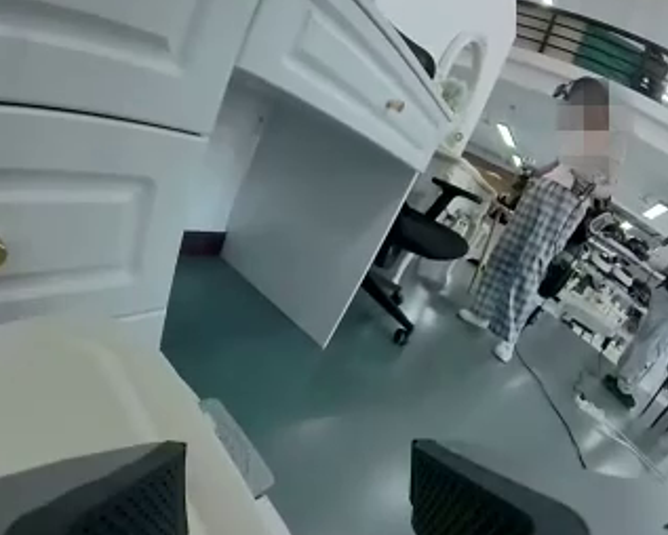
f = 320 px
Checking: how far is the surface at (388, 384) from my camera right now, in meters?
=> 1.038 meters
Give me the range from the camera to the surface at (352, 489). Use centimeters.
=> 63.8 centimeters
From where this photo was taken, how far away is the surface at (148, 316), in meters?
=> 0.376 meters
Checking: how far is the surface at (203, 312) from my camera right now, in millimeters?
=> 944 millimeters
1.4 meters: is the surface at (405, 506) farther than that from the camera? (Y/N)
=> N
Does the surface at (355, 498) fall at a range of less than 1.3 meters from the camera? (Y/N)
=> Y
